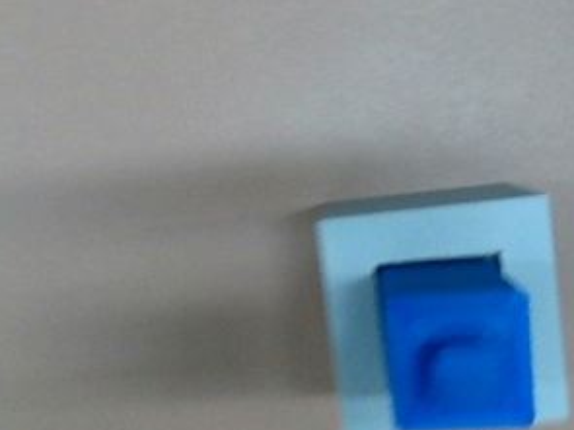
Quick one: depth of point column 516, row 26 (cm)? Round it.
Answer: Approx. 36cm
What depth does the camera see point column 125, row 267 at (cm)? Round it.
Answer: Approx. 39cm
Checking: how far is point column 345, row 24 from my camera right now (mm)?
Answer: Approx. 371mm
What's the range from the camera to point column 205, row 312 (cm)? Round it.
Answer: Approx. 39cm
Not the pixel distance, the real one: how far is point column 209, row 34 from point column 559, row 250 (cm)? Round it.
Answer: Approx. 21cm
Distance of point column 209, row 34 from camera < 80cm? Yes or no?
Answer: Yes
